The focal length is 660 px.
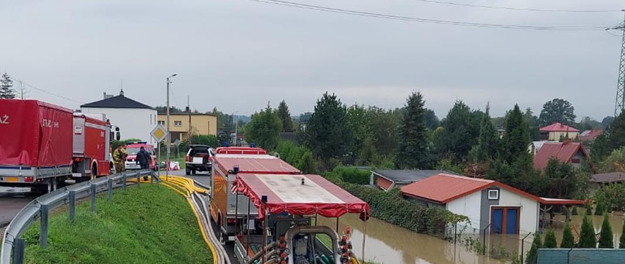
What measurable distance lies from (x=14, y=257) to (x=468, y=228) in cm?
3050

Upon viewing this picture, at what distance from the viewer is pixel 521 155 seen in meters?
51.4

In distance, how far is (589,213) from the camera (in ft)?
139

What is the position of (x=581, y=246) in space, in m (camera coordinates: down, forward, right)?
(4.64, 27.39, 10.78)

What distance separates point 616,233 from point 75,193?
1432 inches

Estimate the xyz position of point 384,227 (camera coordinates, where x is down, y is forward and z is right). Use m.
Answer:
(5.37, 37.49, 3.99)

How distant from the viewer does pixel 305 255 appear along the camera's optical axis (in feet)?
48.4

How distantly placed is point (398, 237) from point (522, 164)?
17757 millimetres

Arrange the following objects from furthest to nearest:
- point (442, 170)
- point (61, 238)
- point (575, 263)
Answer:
point (442, 170) → point (575, 263) → point (61, 238)

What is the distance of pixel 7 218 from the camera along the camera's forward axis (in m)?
13.3

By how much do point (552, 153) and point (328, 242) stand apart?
5704cm

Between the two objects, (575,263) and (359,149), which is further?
(359,149)

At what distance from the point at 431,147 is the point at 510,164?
26109mm

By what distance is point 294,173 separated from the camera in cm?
1904

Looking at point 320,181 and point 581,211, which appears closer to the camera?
point 320,181

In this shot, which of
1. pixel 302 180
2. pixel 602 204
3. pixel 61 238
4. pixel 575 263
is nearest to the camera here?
pixel 61 238

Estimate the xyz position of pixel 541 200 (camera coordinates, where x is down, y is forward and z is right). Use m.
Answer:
(3.69, 36.07, 12.06)

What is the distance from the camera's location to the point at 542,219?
125 ft

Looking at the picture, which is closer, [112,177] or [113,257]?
[113,257]

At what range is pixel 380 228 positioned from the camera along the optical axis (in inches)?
1455

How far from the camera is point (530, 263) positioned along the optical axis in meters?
25.1

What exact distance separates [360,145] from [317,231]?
64.0 metres

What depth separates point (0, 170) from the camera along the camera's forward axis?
59.0ft
